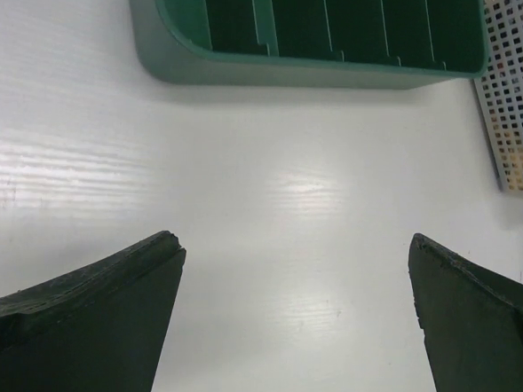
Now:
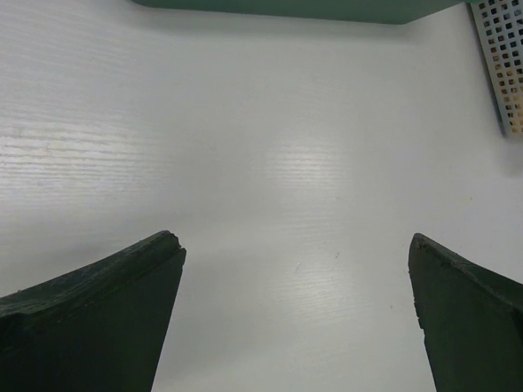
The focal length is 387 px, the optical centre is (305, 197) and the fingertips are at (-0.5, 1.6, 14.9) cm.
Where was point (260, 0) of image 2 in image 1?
[277, 78]
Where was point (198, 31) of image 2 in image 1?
[217, 103]
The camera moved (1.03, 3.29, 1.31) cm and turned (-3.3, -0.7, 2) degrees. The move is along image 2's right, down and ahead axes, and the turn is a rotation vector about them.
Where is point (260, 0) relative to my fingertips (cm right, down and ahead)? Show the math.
In image 1: (277, 78)
Lens distortion: small
Without the rotation = (277, 78) rotated by (3.3, 0.7, -2) degrees = (277, 54)
Disparity in y = 54 − 0 = 54 px
Pixels from centre = 54 − 197 = -143 px
Depth = (focal length × move down − pixels from centre × move ahead) ÷ disparity = (387 × 3.29 − (-143) × 1.31) ÷ 54 = (1273.23 − (-187.33)) ÷ 54 = 1460.56 ÷ 54 = 27.0 cm
Right of the camera ≈ -3.2 cm
Down from the camera ≈ -13.9 cm
Offset = (right, down, depth) − fingertips = (-3.2, -13.9, 27.0) − (-0.5, 1.6, 14.9) = (-2.7, -15.5, 12.1) cm
Between the fingers? no
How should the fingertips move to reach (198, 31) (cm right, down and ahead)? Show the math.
In image 1: (217, 103)
Lens distortion: small
Without the rotation = (217, 103) rotated by (3.3, 0.7, -2) degrees = (217, 82)
Disparity in y = 82 − 31 = 51 px
Pixels from centre = 82 − 197 = -115 px
Depth = (focal length × move down − pixels from centre × move ahead) ÷ disparity = (387 × 3.29 − (-115) × 1.31) ÷ 51 = (1273.23 − (-150.65)) ÷ 51 = 1423.88 ÷ 51 = 27.9 cm
Right of the camera ≈ -7.8 cm
Down from the camera ≈ -12.1 cm
Offset = (right, down, depth) − fingertips = (-7.8, -12.1, 27.9) − (-0.5, 1.6, 14.9) = (-7.3, -13.7, 13.0) cm
Between the fingers? no
